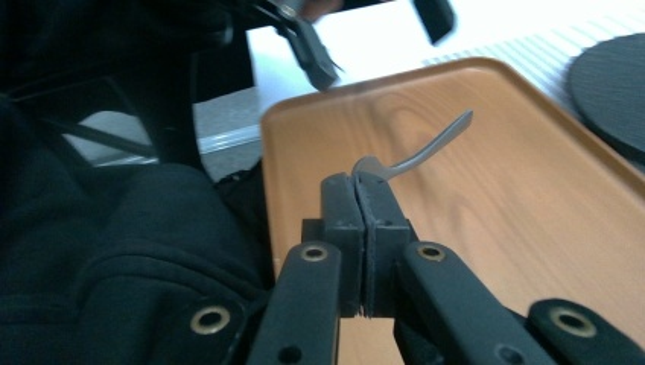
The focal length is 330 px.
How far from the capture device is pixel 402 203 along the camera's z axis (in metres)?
0.258

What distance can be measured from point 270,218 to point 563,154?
24.3 cm

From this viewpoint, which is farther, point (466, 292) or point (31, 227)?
point (31, 227)

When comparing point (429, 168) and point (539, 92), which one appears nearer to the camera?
point (429, 168)

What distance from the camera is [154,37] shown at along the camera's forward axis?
1.200ft

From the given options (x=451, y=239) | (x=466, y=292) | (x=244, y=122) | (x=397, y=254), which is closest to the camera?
(x=466, y=292)

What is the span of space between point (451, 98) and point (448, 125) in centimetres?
4.5

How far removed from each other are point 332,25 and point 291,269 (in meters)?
0.490

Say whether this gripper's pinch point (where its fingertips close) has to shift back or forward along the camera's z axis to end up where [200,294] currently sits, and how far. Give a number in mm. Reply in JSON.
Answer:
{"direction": "forward", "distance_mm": 93}

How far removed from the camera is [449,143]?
29.3 centimetres

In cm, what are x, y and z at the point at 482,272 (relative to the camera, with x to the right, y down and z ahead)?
(10.4, 5.9, 21.3)

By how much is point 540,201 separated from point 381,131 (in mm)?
143

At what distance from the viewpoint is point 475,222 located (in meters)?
0.238

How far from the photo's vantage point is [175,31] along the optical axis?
36.6 cm

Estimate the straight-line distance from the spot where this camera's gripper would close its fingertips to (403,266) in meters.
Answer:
0.042

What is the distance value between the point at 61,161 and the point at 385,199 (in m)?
0.333

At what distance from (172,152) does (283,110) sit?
0.818 ft

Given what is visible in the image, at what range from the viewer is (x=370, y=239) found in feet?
0.269

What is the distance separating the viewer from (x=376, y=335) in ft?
0.647

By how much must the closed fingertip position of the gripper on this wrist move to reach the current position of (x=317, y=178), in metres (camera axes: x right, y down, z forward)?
(-0.013, -0.009, 0.176)

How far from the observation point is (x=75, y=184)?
0.946ft

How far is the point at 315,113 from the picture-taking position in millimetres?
351

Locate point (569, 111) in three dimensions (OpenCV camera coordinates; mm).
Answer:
(227, -64, 301)

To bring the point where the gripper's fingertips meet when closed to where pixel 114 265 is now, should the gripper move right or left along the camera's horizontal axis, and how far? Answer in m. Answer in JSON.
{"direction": "left", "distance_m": 0.129}

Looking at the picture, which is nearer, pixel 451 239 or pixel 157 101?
pixel 451 239

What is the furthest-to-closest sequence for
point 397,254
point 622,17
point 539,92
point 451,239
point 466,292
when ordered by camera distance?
point 622,17 > point 539,92 > point 451,239 > point 397,254 > point 466,292

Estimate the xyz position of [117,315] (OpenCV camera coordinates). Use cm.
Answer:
(-10.8, 7.1, 17.4)
